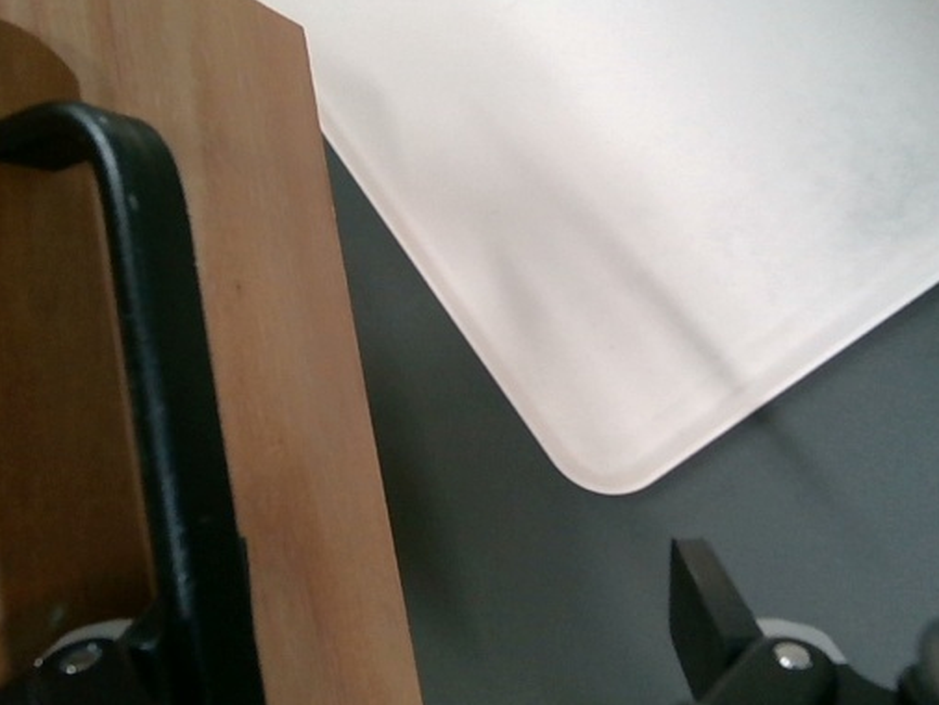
estimated depth of the handle bar at x=173, y=418:
11.5 centimetres
gripper-frame in-plane fingertip move to the handle bar at x=173, y=418:
left 4.2 centimetres; up 4.0 centimetres
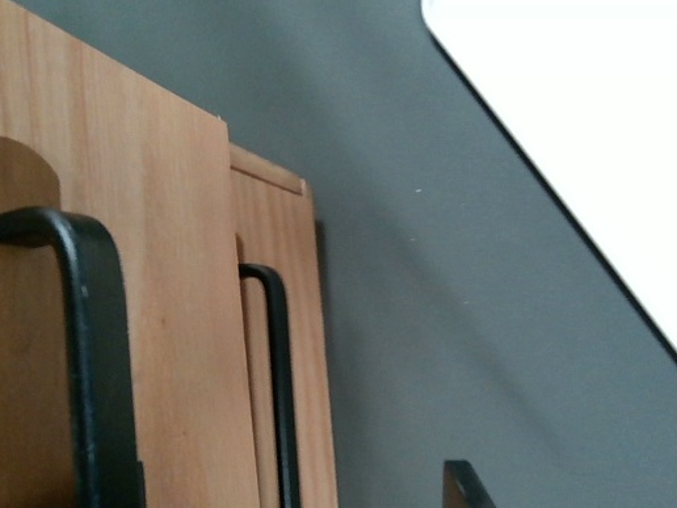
estimated depth of the handle at x=99, y=373:
11.5 centimetres
gripper-frame in-plane fingertip move to the handle at x=99, y=373:
left 4.1 centimetres; up 4.0 centimetres
